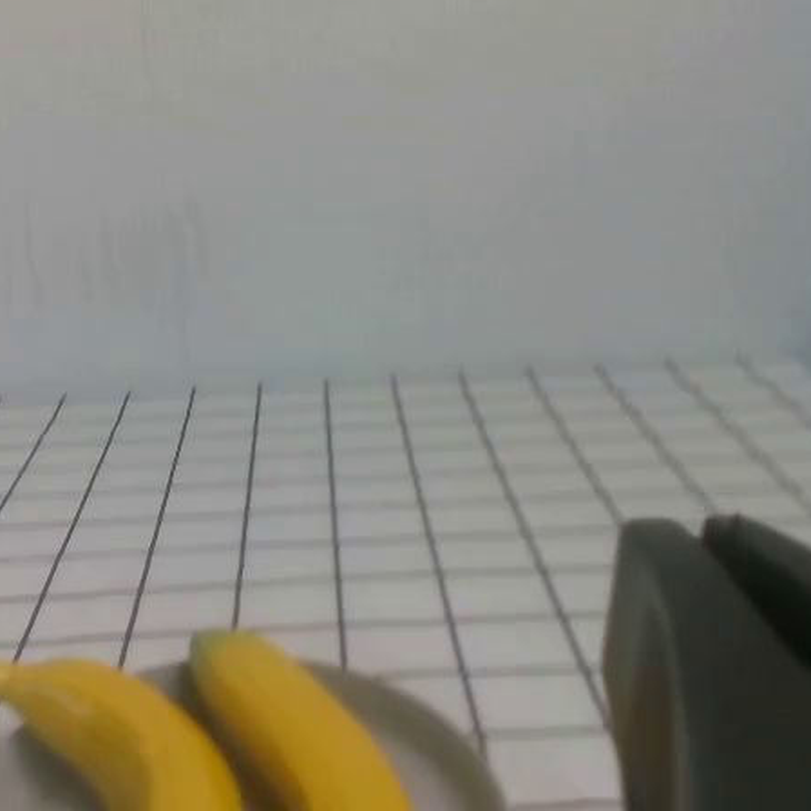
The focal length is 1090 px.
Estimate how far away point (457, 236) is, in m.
0.776
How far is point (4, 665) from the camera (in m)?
0.408
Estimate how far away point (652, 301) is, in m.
0.802
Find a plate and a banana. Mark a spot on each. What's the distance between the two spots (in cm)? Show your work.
Plate: pixel (17, 775), depth ≈ 40.9 cm
Banana: pixel (323, 764), depth ≈ 34.4 cm
Difference across the image ≈ 11.3 cm
Depth difference = 40.9 - 34.4 = 6.5 cm
Total distance = √(difference across the image² + depth difference²) = √(11.3² + 6.5²) = 13.0 cm
